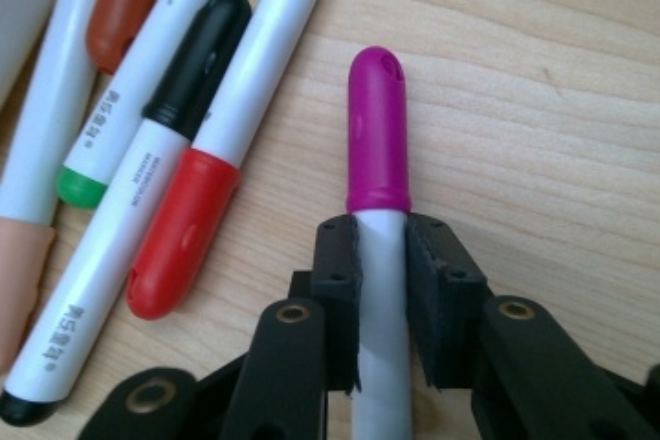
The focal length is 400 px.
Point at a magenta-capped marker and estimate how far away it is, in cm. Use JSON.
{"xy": [376, 81], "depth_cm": 9.1}
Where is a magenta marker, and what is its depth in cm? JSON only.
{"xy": [376, 198], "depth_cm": 8.7}
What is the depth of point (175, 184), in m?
0.109
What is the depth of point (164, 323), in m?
0.116
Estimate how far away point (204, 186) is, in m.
0.107
